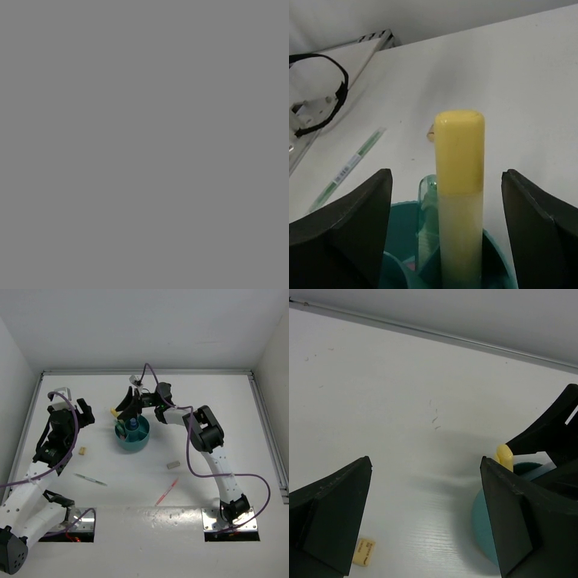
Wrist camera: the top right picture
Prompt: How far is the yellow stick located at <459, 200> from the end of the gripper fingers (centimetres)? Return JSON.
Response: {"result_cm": 1.3}

